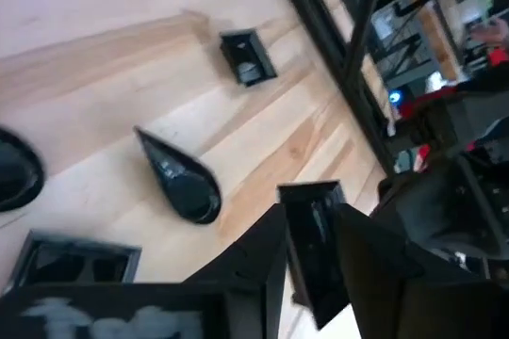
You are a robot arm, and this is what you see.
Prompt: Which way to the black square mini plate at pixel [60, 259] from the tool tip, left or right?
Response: It's left for the black square mini plate at pixel [60, 259].

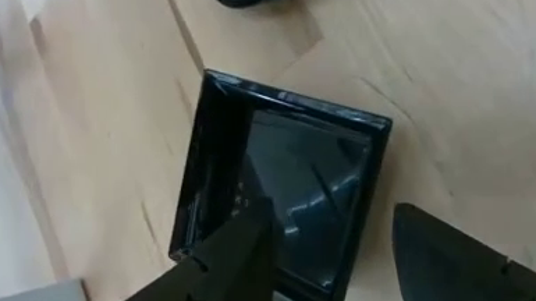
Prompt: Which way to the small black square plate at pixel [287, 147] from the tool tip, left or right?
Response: It's left for the small black square plate at pixel [287, 147].

